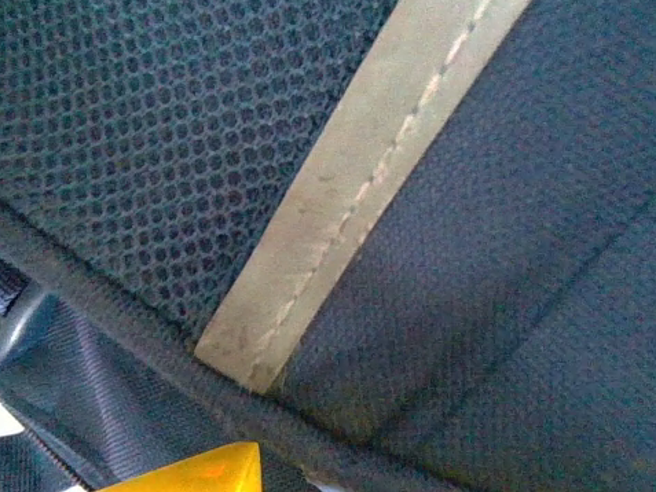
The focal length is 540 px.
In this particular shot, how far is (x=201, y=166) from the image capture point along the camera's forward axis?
7.8cm

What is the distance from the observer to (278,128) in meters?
0.08

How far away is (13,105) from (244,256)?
0.04 metres

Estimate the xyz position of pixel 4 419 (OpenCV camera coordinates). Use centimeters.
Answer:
(-10.6, 5.7, 17.2)

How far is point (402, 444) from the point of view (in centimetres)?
7.6

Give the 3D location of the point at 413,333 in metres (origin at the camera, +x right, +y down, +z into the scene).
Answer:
(0.012, 0.013, 0.078)

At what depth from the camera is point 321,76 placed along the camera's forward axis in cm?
7.7

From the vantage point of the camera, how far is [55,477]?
6.34 inches

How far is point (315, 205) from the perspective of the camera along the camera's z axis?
0.255 feet

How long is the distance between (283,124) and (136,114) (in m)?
0.02

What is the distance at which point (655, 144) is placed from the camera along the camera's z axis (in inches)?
2.92

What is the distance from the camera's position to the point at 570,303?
0.08 m

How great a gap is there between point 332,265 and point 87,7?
5.2cm

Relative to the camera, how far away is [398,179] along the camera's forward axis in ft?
0.25

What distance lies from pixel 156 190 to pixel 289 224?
0.02m

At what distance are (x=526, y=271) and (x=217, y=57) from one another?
0.173 ft

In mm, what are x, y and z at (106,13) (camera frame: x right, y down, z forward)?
(-32, -34, 78)
